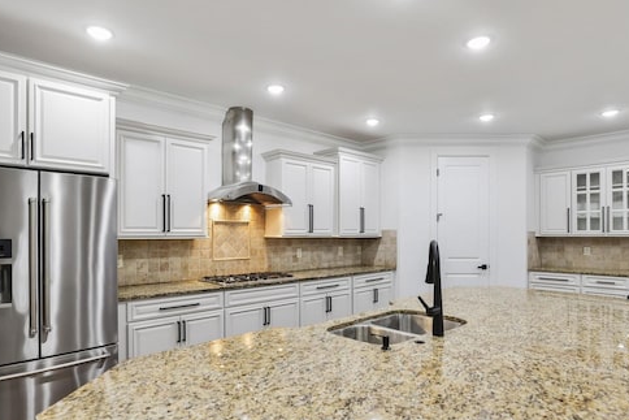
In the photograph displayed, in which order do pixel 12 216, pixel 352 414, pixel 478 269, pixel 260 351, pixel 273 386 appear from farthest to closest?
1. pixel 478 269
2. pixel 12 216
3. pixel 260 351
4. pixel 273 386
5. pixel 352 414

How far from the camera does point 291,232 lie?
4.35 metres

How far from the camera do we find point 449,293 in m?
2.88

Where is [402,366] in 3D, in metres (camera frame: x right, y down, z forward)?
(0.29, 0.52, 1.35)

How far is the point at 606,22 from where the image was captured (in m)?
2.43

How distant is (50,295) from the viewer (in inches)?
90.3

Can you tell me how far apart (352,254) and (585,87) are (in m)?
3.05

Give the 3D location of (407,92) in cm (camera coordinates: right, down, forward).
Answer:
(80, -99, 362)

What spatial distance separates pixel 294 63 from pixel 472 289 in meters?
2.09

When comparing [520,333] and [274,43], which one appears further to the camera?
[274,43]

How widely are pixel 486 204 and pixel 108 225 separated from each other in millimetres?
4233

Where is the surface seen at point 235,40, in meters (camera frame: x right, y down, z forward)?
(-0.49, -1.05, 2.66)

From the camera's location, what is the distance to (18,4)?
7.34 feet

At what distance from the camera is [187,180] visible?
11.6ft

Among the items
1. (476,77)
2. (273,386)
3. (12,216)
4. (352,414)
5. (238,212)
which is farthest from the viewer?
(238,212)

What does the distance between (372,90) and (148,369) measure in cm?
288

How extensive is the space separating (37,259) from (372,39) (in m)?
2.33

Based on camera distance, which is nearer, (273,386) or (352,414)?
(352,414)

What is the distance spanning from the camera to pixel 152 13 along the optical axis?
2330 mm

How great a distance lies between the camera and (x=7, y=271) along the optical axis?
7.25 feet

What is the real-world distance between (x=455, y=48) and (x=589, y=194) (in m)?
3.28

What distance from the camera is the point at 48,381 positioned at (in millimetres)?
2285

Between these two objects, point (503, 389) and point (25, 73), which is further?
point (25, 73)
